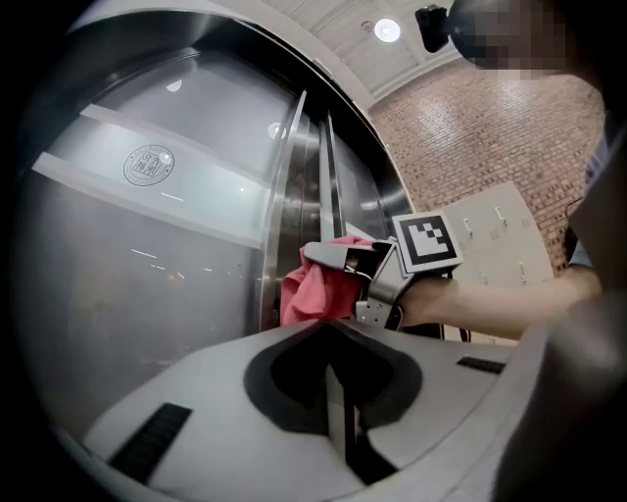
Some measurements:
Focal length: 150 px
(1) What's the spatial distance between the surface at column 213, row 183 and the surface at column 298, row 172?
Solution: About 31.5cm.
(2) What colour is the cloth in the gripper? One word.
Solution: Pink
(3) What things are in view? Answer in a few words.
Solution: Glass door, cloth, gripper, marker, arm, brick wall, lockers
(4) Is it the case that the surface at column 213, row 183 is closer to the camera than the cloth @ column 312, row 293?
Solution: No.
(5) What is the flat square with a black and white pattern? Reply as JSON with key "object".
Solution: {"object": "fiducial marker"}
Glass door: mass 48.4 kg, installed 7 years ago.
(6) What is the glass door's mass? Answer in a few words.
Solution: 48.4 kg
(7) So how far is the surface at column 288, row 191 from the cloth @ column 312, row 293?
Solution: About 37.9cm.
